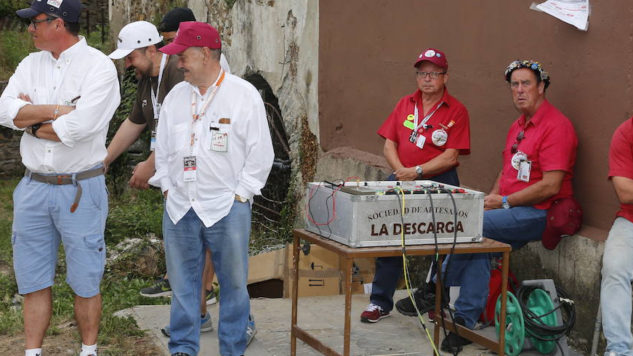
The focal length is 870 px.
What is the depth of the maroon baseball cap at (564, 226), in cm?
483.2
